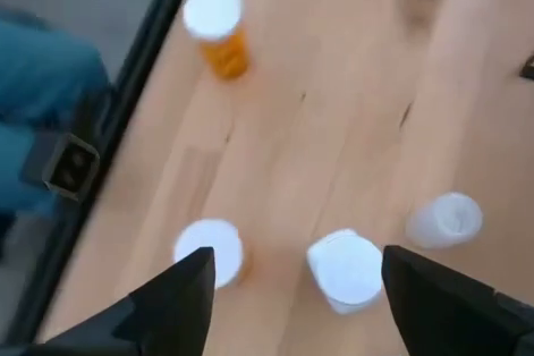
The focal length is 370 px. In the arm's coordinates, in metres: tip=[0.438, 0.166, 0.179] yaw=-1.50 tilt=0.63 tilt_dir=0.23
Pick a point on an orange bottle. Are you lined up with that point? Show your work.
Orange bottle: pixel (220, 39)
Where the gripper would land if it went straight down: (313, 287)
Error right in the image: about -0.063 m
Error up in the image: about 0.177 m
Image right, in the arm's axes = (cos(yaw), sin(yaw)) = (cos(-1.50), sin(-1.50)) = (0.071, -0.997)
Image up, in the arm's axes = (-sin(yaw), cos(yaw)) = (0.997, 0.071)
Move = error right * image right + error up * image up = -0.063 * (0.071, -0.997) + 0.177 * (0.997, 0.071) = (0.172, 0.075) m
Target = tip + move = (0.438, 0.166) + (0.172, 0.075) = (0.610, 0.241) m
Distance to move = sqrt(0.172^2 + 0.075^2) = 0.188 m
Lined up (within 0.02 m)? 0.188 >= 0.02, so no
